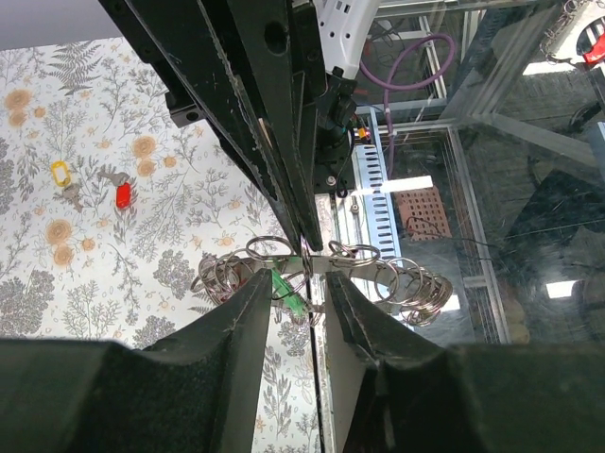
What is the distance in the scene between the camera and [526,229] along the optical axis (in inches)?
20.28

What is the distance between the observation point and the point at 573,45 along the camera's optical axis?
61.1cm

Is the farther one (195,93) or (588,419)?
(195,93)

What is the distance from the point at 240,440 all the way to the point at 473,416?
0.07 m

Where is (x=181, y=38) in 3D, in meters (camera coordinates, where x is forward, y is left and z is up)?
(0.117, 0.040, 0.062)

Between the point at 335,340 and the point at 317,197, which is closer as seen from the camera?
the point at 335,340

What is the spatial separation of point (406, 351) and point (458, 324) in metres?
0.46

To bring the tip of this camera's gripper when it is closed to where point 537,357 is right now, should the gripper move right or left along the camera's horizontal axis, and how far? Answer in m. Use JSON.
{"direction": "right", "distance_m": 0.025}

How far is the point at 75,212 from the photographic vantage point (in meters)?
0.56

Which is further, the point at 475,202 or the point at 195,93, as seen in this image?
the point at 475,202

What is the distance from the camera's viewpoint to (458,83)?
0.60 metres

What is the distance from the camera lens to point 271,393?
1.517 ft

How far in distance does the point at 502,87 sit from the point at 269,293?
0.63 m

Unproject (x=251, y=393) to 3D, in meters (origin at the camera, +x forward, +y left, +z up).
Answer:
(0.099, 0.014, -0.044)

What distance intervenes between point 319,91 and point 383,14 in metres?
0.60

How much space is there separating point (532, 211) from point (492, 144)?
0.389 feet

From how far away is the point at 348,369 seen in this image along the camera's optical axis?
0.259 feet

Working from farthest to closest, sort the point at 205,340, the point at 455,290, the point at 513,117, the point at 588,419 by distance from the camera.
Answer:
the point at 513,117
the point at 455,290
the point at 205,340
the point at 588,419

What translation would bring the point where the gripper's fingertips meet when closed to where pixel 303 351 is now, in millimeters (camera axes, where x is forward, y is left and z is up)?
(328, -3, -138)

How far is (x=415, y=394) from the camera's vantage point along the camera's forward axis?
4.4 centimetres

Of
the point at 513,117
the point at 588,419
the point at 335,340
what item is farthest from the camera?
the point at 513,117

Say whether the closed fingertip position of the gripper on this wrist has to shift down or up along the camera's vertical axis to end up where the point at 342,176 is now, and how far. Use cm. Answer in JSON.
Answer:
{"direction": "up", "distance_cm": 10.0}

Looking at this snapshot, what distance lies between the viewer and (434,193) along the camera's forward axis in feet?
1.77

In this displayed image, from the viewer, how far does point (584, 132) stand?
22.10 inches

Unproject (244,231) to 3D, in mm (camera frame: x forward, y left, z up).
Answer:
(535, 88, 0)

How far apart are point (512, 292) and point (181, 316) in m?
0.45

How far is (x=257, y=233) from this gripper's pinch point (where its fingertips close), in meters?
0.39
